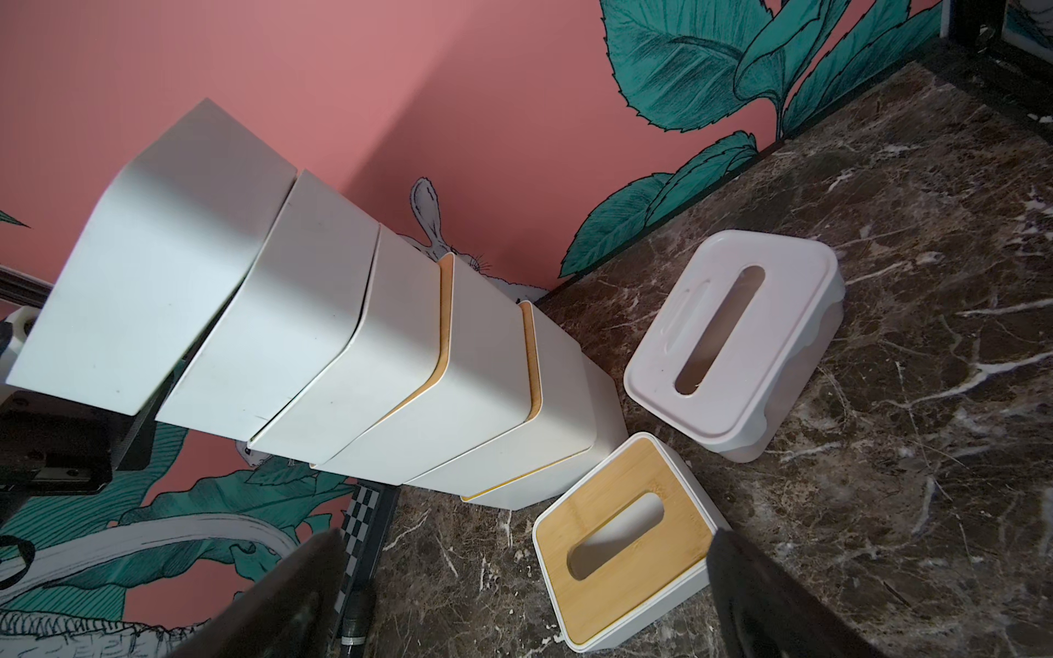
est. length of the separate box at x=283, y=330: 19 centimetres
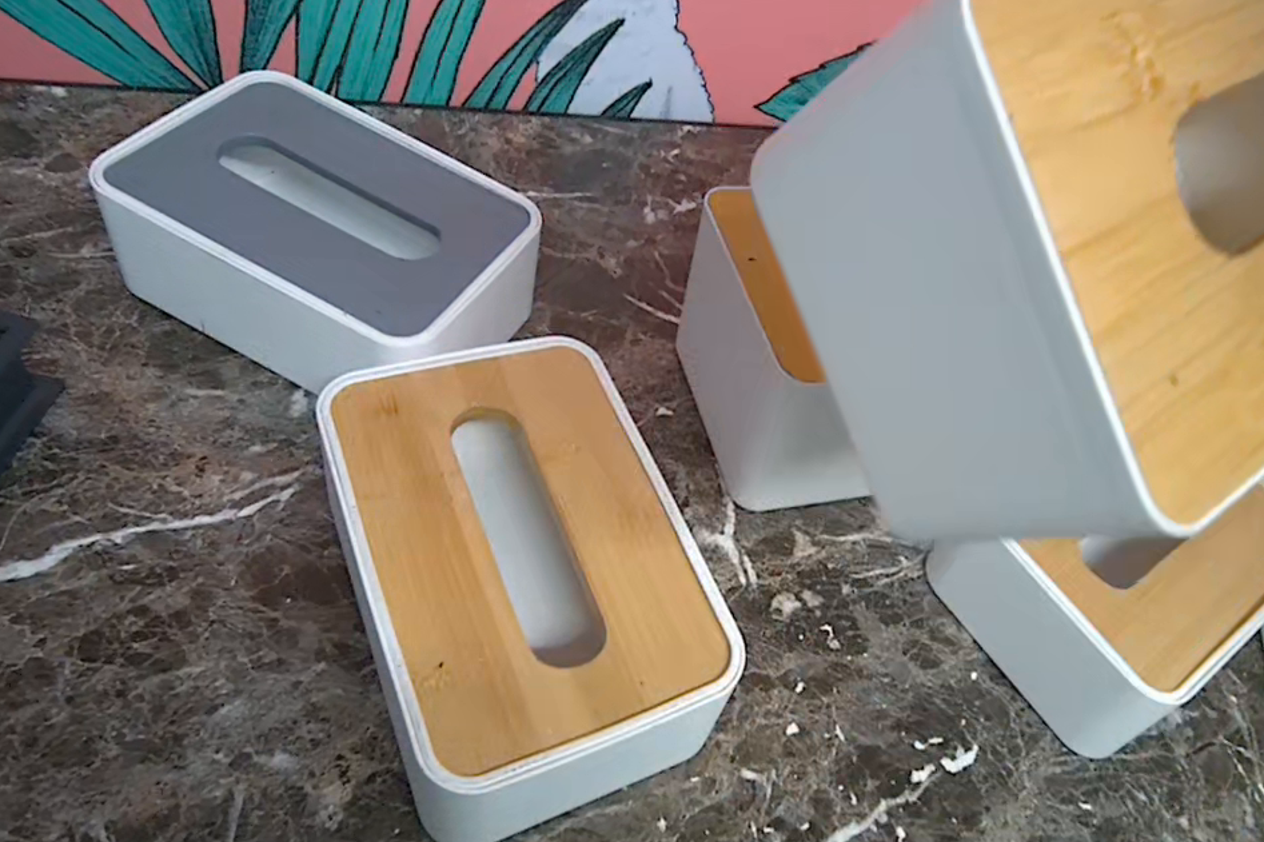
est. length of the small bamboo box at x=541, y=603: 19 centimetres
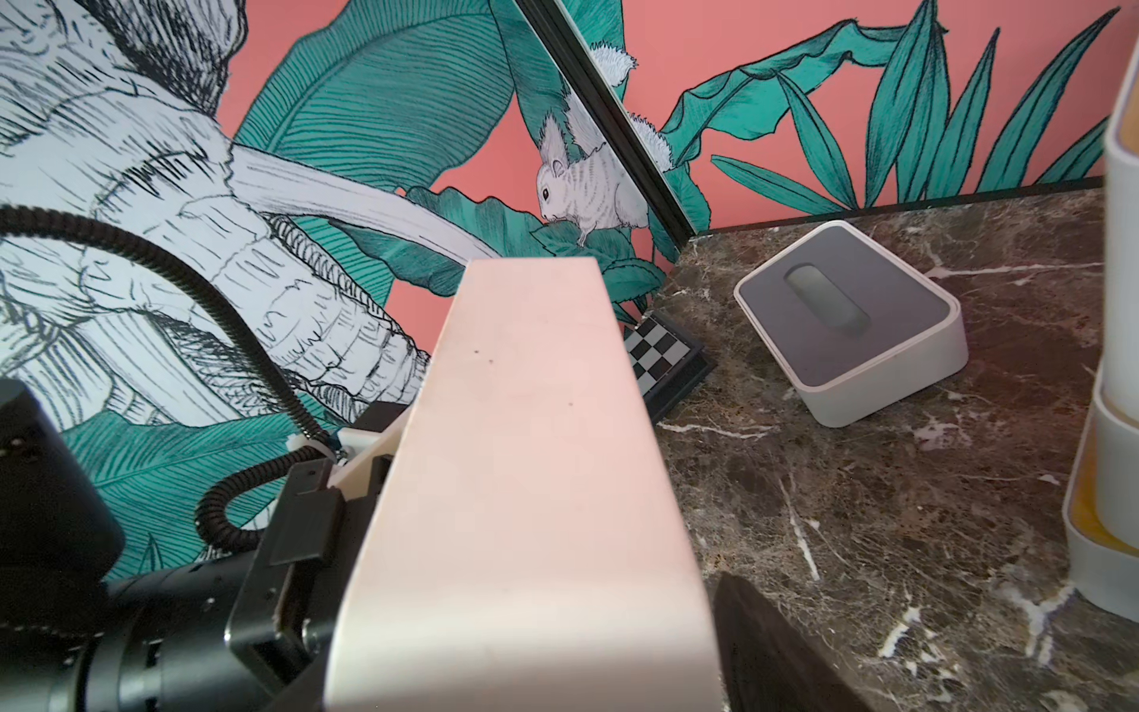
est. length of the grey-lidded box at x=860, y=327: 18 centimetres
